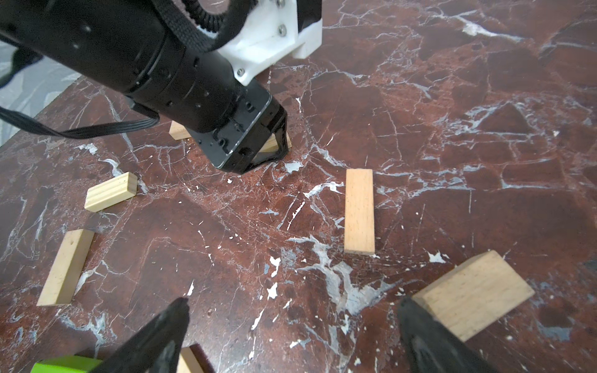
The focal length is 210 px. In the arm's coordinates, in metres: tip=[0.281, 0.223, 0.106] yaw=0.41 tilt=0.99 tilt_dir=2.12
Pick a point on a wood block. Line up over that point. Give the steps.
Wood block: at (475, 294)
Going straight down, the gripper lands at: (313, 310)
Offset right in the picture ~ 0.111 m
Offset up in the picture ~ 0.007 m
Picture right, in the arm's axes = (cos(yaw), sin(yaw)) = (cos(0.41), sin(0.41)) = (0.917, 0.399)
Picture up, in the arm's axes = (-sin(yaw), cos(yaw)) = (-0.399, 0.917)
Move = offset right * picture right + offset up * picture up = 0.111 * (0.917, 0.399) + 0.007 * (-0.399, 0.917) = (0.099, 0.051) m
New position = tip + move = (0.281, 0.223) + (0.099, 0.051) = (0.380, 0.274) m
Length of the move = sqrt(0.099**2 + 0.051**2) = 0.111 m
Lined up before the move (within 0.02 m)? 0.111 >= 0.02, so no
